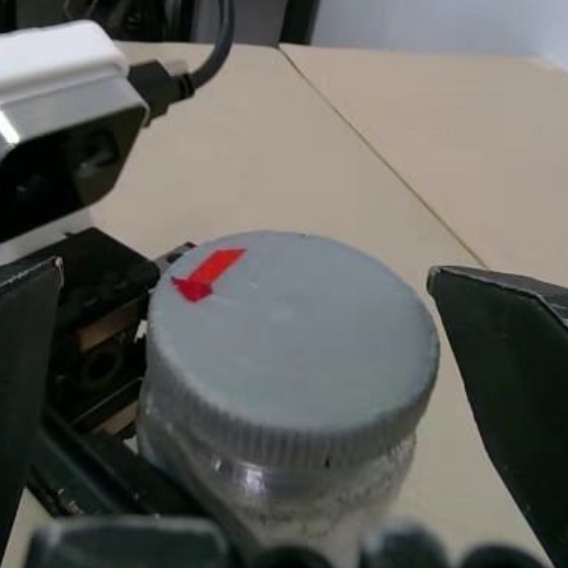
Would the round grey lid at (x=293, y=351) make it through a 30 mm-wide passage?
no
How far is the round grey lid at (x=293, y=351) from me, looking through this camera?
about 82 mm
